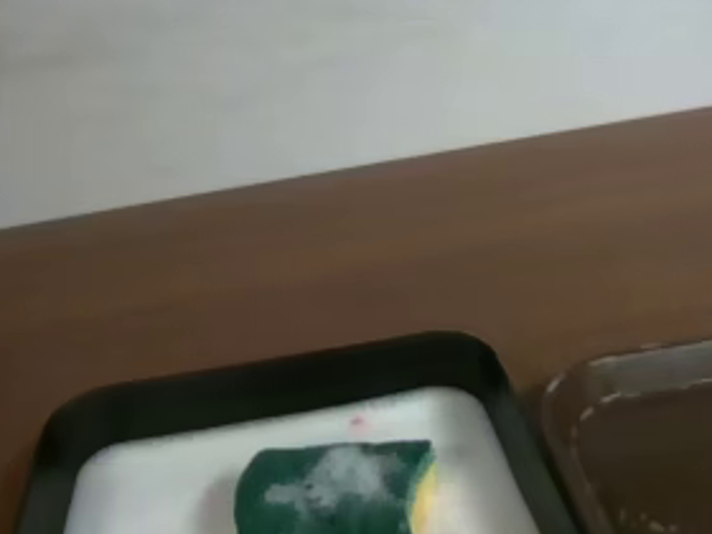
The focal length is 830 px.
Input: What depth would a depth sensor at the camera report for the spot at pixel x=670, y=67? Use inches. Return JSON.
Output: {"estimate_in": 25}
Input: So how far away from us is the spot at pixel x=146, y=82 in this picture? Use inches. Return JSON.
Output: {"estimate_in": 23}
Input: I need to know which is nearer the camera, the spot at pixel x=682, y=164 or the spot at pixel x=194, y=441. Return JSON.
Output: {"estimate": "spot at pixel x=194, y=441"}
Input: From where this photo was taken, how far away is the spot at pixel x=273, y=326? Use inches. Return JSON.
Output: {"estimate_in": 18}
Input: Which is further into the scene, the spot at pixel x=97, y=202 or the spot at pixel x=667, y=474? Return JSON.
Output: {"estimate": "spot at pixel x=97, y=202"}
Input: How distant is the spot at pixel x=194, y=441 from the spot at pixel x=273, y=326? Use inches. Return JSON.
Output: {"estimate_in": 4}
